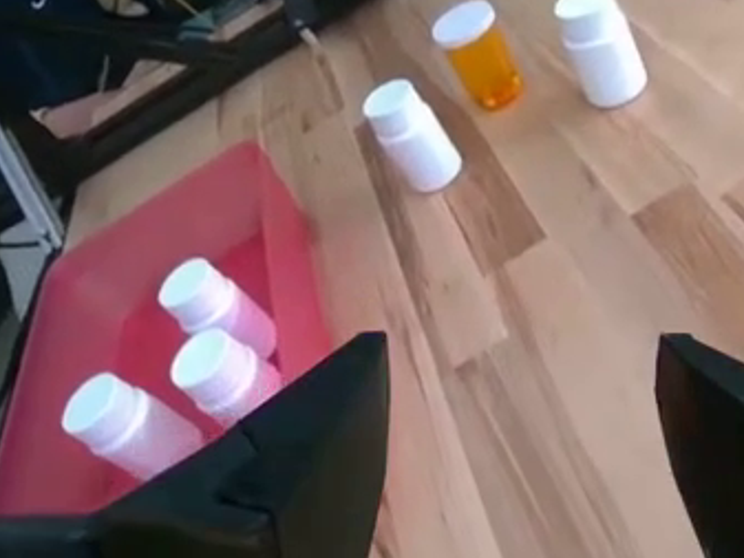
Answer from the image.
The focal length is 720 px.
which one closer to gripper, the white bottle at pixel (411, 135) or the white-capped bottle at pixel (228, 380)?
The white-capped bottle.
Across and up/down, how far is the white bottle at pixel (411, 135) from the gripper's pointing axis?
Left: 4.3 cm, then down: 4.5 cm.
